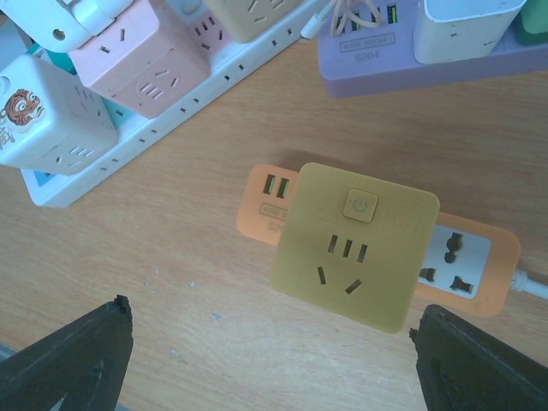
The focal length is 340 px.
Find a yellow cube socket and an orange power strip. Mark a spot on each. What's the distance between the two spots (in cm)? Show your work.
Yellow cube socket: pixel (353, 246), depth ≈ 13.9 cm
Orange power strip: pixel (271, 186), depth ≈ 21.4 cm
Difference in the image plane ≈ 4.4 cm
Depth difference = 21.4 − 13.9 = 7.5 cm
Distance = √(difference in the image plane² + depth difference²) = √(4.4² + 7.5²) = 8.7 cm
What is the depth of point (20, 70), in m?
0.208
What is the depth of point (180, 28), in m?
0.213
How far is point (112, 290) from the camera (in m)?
0.279
